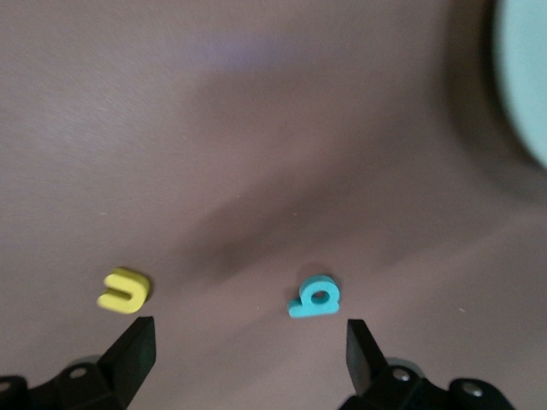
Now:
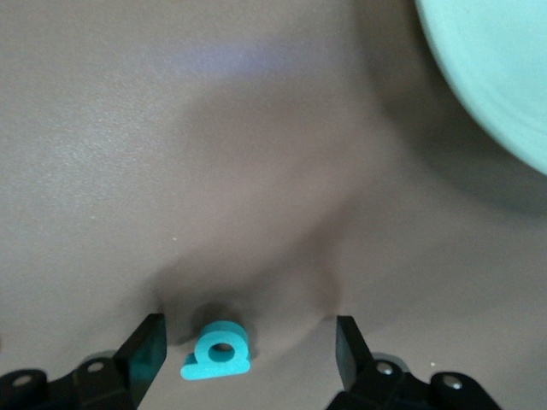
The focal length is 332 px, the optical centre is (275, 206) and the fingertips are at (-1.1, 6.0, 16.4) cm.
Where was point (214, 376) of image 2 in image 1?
[313, 314]
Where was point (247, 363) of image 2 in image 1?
[337, 305]
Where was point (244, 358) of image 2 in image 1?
[336, 301]
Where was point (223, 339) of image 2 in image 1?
[323, 287]
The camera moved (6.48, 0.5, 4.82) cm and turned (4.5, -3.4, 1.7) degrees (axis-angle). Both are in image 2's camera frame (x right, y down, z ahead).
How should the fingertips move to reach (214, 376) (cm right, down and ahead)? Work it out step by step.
Same point in image 1: (313, 314)
Lens distortion: small
With the camera's turn undone = (313, 314) rotated by (-4.5, 3.4, -1.7) degrees = (338, 343)
Shift in x = 338 - 214 = 124 px
Pixels from centre = 338 - 275 = 63 px
Depth = (focal length * move right - pixels from centre * move ahead) / shift = (332 * 6.48 - 63 * 4.82) / 124 = (2151.36 - 303.66) / 124 = 1847.7 / 124 = 14.9 cm
Right of the camera = (x - centre x) * depth / focal length = (214 - 275) * 14.9 / 332 = -2.7 cm
Down from the camera = (y - centre y) * depth / focal length = (376 - 206) * 14.9 / 332 = 7.6 cm
Offset = (right, down, depth) - fingertips = (-2.7, 7.6, 14.9) - (-1.1, 6.0, 16.4) = (-1.6, 1.6, -1.5) cm
Between the fingers? maybe
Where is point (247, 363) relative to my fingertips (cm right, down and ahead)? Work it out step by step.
Same point in image 1: (337, 305)
Lens distortion: small
With the camera's turn undone = (337, 305) rotated by (-4.5, 3.4, -1.7) degrees = (363, 333)
Shift in x = 363 - 247 = 116 px
Pixels from centre = 363 - 275 = 88 px
Depth = (focal length * move right - pixels from centre * move ahead) / shift = (332 * 6.48 - 88 * 4.82) / 116 = (2151.36 - 424.16) / 116 = 1727.2 / 116 = 14.9 cm
Right of the camera = (x - centre x) * depth / focal length = (247 - 275) * 14.9 / 332 = -1.3 cm
Down from the camera = (y - centre y) * depth / focal length = (363 - 206) * 14.9 / 332 = 7.0 cm
Offset = (right, down, depth) - fingertips = (-1.3, 7.0, 14.9) - (-1.1, 6.0, 16.4) = (-0.2, 1.0, -1.5) cm
Between the fingers? yes
